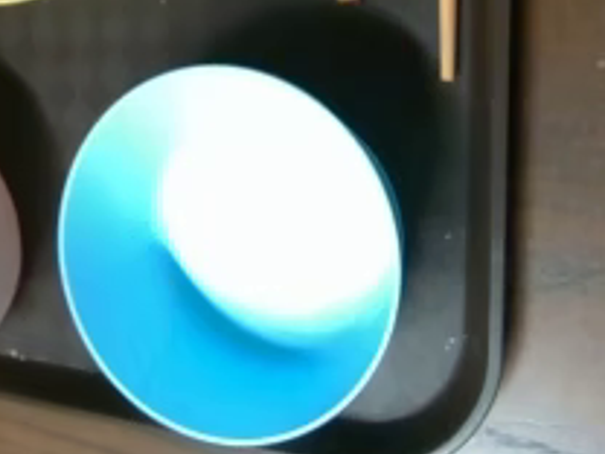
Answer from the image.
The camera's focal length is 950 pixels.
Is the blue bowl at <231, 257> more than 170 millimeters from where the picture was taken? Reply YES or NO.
YES
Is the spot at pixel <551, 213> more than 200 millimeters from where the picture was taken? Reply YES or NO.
YES
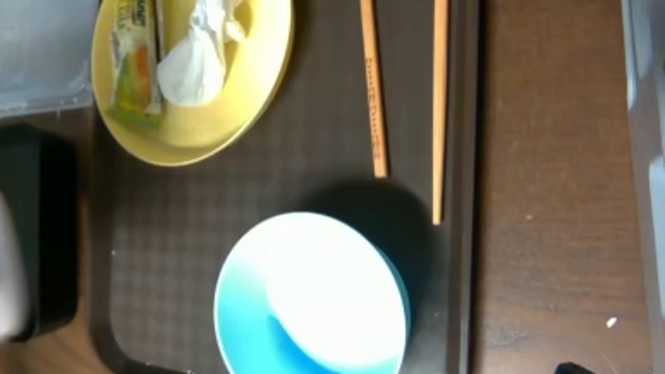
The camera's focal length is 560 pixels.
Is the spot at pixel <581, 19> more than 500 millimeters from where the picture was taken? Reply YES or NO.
NO
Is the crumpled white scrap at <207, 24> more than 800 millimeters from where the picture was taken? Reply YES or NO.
NO
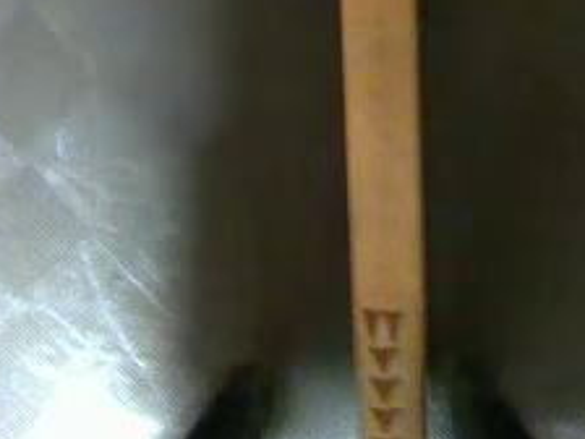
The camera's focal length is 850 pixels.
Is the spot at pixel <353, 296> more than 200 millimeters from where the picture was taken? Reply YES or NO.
NO
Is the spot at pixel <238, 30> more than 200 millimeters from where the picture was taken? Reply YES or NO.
NO
